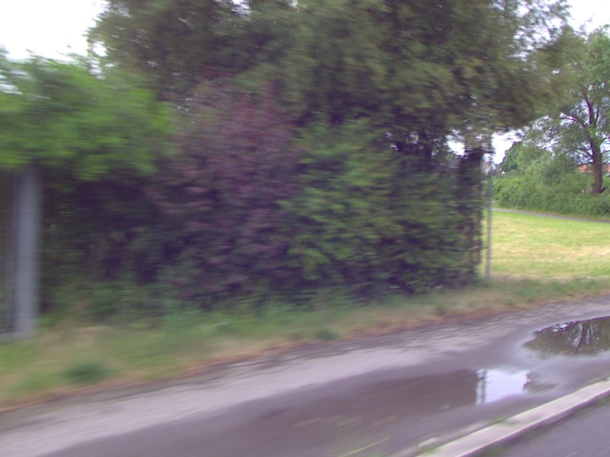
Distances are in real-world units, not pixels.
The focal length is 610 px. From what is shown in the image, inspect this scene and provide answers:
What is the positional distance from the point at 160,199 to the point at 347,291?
3076mm

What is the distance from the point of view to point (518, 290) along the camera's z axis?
365 inches

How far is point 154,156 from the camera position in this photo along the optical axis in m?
6.38

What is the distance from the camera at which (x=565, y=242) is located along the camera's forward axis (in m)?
23.1

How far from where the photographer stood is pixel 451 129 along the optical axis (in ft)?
27.7

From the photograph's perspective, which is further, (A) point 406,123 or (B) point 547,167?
(B) point 547,167

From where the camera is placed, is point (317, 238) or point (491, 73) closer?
point (317, 238)

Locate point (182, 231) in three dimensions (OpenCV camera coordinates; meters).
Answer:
(-1.34, 0.04, 6.69)

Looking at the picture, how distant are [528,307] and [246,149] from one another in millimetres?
4402

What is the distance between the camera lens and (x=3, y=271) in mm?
5732

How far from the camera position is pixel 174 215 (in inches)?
255

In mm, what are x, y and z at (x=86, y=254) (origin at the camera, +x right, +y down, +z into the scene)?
(-2590, 292, 7237)

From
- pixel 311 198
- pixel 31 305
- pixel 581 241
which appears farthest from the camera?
pixel 581 241

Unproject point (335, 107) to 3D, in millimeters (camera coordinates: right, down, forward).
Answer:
(424, -1651, 8623)

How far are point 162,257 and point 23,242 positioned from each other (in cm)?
230

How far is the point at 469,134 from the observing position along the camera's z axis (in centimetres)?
847

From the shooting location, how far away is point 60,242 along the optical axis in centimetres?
649

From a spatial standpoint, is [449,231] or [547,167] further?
[547,167]

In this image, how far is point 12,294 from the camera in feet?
19.5

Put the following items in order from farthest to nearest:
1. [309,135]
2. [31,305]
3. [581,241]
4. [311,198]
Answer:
[581,241], [309,135], [311,198], [31,305]

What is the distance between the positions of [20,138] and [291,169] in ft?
10.7

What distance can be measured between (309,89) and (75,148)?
11.0ft

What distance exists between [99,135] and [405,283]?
5.24m
